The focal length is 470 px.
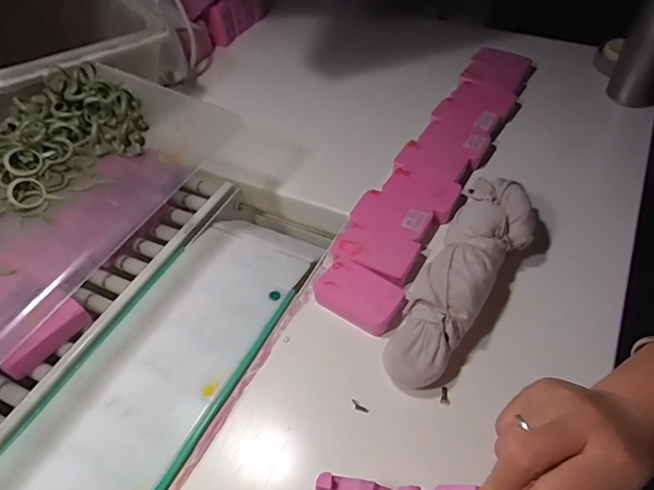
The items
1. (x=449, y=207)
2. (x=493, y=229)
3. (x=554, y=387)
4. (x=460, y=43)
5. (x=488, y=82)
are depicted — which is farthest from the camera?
(x=460, y=43)

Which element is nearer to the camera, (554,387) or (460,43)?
(554,387)

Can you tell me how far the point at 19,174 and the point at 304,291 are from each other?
0.743ft

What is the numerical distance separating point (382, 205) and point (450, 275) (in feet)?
0.398

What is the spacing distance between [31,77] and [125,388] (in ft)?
0.900

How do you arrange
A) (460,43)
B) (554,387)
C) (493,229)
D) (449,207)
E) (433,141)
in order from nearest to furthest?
(554,387) → (493,229) → (449,207) → (433,141) → (460,43)

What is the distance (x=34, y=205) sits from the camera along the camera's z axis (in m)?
0.351

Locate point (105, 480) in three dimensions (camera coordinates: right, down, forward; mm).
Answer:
(-148, 159, 311)

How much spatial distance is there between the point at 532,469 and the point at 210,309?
276 millimetres

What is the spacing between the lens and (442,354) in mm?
336

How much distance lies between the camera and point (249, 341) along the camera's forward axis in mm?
381

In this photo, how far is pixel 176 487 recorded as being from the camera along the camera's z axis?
1.030 ft

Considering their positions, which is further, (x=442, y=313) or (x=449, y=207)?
(x=449, y=207)

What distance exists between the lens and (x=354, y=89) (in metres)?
0.820

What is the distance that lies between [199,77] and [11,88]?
11.13 inches

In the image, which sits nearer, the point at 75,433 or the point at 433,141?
the point at 75,433

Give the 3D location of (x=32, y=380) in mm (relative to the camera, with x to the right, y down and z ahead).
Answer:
(-232, 109, 379)

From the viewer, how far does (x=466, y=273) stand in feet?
1.173

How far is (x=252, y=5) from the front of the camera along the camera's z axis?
2.438ft

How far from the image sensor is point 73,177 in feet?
1.231

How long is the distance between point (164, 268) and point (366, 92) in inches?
20.28

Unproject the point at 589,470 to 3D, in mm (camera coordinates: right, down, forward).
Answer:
(129, 111, 213)

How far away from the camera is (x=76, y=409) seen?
34.7 centimetres
